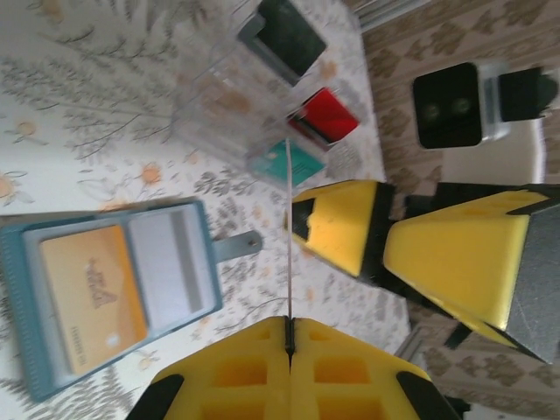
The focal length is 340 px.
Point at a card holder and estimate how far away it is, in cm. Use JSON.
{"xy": [106, 283], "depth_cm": 23.1}
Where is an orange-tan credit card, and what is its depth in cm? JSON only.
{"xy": [90, 275], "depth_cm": 22.3}
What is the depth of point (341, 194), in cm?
18.6
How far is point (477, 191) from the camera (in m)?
0.17
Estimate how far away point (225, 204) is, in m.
0.35
